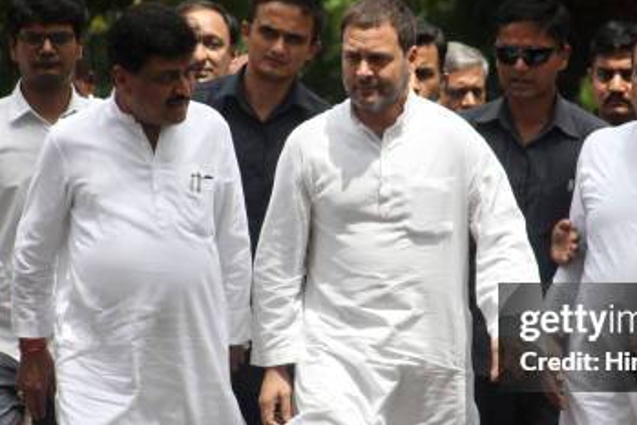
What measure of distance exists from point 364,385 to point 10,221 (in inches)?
97.3

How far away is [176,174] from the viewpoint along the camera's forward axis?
18261 millimetres

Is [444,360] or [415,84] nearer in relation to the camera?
[444,360]

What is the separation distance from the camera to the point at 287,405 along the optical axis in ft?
59.8

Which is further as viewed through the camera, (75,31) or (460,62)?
(460,62)

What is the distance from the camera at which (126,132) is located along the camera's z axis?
18.3 meters

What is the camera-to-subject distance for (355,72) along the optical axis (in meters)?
18.5

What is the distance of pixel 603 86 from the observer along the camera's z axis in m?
22.3

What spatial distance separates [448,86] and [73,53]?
3.94 metres

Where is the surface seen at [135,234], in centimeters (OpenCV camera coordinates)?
(-66, 8, 1808)

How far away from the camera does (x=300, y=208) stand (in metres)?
18.3

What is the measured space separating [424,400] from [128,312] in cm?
115

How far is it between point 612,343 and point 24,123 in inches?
101

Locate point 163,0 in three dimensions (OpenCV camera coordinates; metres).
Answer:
(-1.04, -1.41, 33.24)

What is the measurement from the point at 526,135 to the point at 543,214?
0.41m

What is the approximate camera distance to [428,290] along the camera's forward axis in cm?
1820

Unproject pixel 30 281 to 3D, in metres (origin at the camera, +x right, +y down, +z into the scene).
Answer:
(-1.06, 0.25, 18.32)

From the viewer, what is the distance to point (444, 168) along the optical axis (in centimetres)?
1849

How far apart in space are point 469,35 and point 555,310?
14248 millimetres

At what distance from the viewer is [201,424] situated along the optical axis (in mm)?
18228
